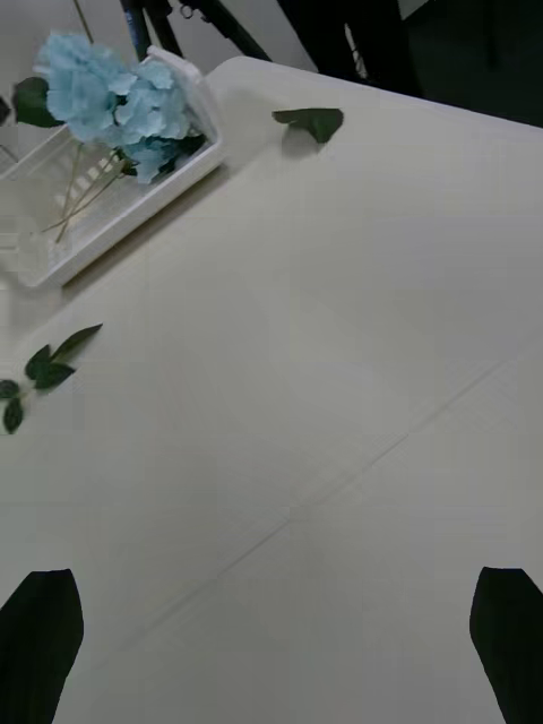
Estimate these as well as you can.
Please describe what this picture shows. The picture shows a pale tabletop with a white basket holding light blue flowers at the upper left, loose green leaves nearby, and two dark gripper fingers at the lower corners.
What is the depth value of the spot at pixel (x=227, y=520)? 30.9 cm, roughly.
Say the depth of the blue flowers @ (x=119, y=97). Around 60.4 cm.
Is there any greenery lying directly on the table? Yes, there is.
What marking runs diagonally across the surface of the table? A faint, thin line
What is the range offset of the spot at pixel (x=434, y=53) behind the spot at pixel (x=70, y=40)? About 133.0 cm further away.
